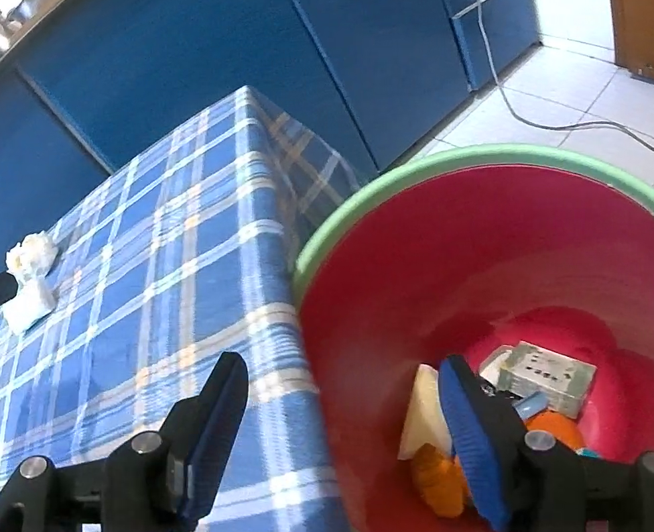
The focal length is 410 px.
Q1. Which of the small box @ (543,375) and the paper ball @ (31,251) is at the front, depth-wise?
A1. the small box

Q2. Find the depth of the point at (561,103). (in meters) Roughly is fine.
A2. Somewhere near 0.93 m.

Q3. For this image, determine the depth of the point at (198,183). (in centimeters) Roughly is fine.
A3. Approximately 32 cm.

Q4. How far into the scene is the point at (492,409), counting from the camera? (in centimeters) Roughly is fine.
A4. It's roughly 8 cm from the lens.

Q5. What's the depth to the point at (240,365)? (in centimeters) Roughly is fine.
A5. Estimated at 11 cm.

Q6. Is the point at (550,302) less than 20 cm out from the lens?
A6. no

